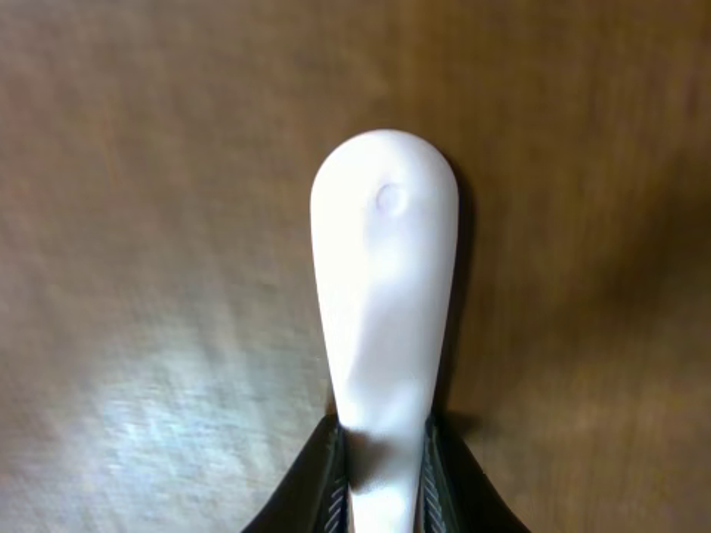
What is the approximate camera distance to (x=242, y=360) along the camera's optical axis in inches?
3.56

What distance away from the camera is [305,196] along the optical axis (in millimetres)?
77

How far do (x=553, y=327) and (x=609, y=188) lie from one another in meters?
0.026

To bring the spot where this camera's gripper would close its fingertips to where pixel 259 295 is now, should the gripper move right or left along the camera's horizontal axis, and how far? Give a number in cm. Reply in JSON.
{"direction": "left", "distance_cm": 2.2}

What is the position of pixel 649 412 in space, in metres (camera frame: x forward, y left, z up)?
(0.091, -0.058, -0.029)

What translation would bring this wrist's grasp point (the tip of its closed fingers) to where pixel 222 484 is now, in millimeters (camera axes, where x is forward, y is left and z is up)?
(9, 34, -12)

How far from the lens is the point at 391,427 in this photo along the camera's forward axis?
89 millimetres

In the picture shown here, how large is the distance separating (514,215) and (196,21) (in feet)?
0.180

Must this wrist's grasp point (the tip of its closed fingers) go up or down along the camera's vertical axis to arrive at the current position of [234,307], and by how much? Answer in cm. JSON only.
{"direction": "up", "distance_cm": 2.7}

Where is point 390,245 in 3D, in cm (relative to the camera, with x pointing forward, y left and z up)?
(7.5, -0.6, 0.3)

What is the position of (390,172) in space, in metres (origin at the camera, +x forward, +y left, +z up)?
(0.072, -0.005, 0.014)

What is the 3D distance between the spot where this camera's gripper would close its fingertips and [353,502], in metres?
0.016

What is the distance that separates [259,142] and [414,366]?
0.045 m

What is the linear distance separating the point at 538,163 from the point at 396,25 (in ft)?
0.096

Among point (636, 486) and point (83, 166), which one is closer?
point (83, 166)

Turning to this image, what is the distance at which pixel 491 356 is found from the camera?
87 mm

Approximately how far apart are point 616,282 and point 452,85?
0.044 m

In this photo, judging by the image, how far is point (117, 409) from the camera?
0.097 meters

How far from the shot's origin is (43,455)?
10.2cm

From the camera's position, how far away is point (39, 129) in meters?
0.076

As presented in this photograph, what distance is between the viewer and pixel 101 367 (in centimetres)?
9.3

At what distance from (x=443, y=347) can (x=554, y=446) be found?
34mm

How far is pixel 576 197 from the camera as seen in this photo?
0.074 meters

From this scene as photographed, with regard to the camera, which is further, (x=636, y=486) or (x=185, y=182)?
(x=636, y=486)
